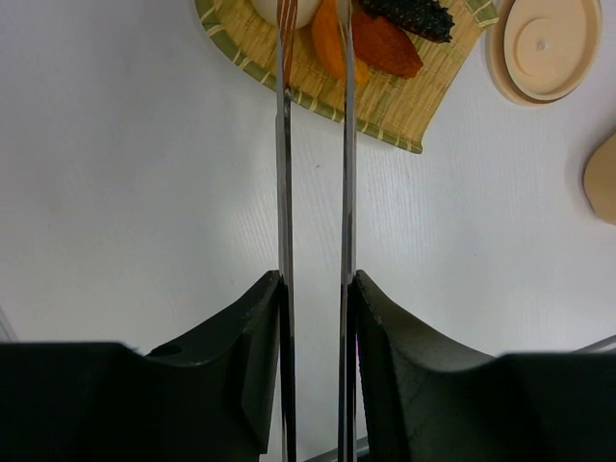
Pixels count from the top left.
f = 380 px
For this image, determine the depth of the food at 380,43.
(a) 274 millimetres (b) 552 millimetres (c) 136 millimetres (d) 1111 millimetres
(a)
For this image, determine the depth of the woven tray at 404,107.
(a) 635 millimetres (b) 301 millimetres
(b)
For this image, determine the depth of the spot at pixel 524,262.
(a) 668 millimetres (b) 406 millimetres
(b)
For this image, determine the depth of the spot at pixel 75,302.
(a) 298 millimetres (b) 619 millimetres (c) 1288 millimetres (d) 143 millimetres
(a)
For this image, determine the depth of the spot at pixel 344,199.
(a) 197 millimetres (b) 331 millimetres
(b)
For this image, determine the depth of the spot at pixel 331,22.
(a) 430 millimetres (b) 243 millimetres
(b)
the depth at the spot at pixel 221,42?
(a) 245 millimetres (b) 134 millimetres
(a)
